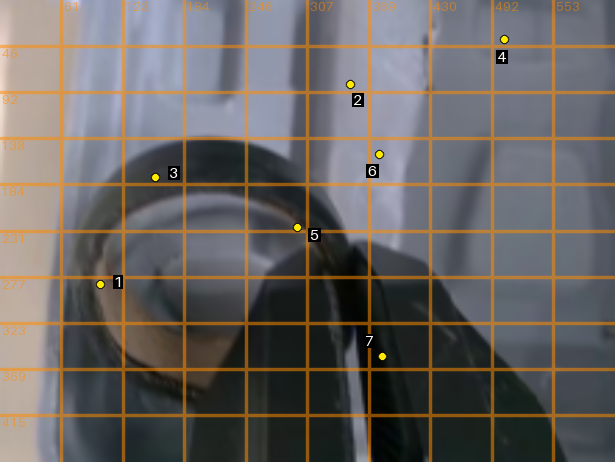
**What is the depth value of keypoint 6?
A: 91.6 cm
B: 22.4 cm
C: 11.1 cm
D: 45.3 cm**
C: 11.1 cm

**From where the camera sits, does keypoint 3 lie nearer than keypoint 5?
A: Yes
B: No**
A: Yes

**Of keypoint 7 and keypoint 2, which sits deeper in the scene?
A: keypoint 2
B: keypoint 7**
A: keypoint 2

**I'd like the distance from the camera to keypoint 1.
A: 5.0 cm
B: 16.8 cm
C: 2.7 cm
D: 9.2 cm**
D: 9.2 cm

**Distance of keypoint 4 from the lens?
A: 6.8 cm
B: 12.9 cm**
B: 12.9 cm

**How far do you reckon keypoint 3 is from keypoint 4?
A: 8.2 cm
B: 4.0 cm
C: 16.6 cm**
A: 8.2 cm

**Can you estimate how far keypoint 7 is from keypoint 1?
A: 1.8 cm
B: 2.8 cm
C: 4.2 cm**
C: 4.2 cm

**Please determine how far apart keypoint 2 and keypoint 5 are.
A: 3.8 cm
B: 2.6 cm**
B: 2.6 cm

